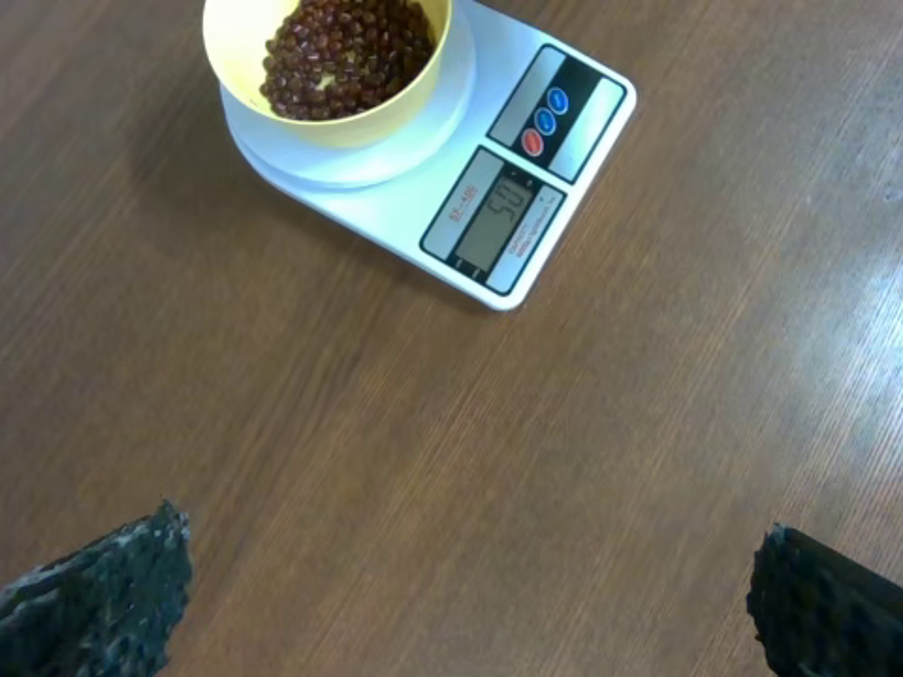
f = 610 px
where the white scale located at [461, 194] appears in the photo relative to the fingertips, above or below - above
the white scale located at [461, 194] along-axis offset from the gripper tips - 0.26m
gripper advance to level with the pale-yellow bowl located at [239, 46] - 0.27m
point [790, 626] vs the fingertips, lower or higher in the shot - lower
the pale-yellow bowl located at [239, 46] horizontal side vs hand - left
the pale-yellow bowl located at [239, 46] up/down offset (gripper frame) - up 0.07m
